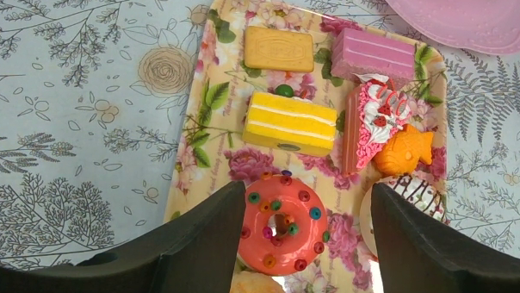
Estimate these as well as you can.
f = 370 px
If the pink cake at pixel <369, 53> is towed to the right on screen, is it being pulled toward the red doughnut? No
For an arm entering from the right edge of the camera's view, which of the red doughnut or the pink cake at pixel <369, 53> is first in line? The pink cake
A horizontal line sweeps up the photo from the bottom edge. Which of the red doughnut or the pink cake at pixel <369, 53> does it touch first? The red doughnut
